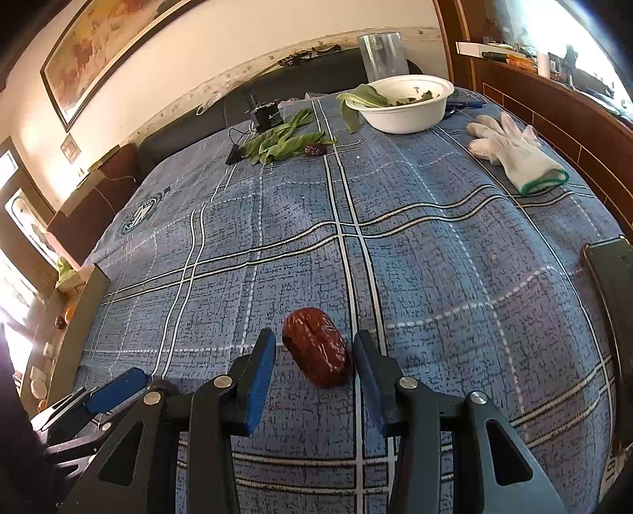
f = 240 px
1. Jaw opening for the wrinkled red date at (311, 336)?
Around 0.026 m, I'd say.
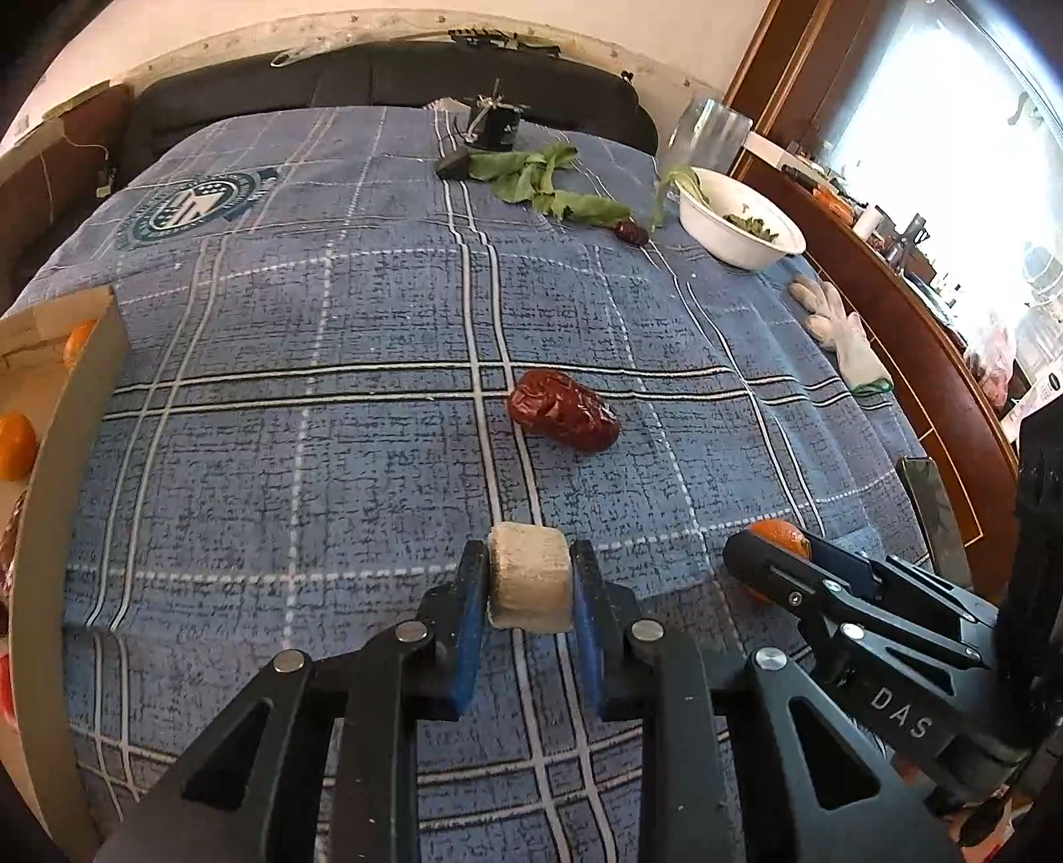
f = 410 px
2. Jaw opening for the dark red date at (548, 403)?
Around 0.024 m, I'd say.
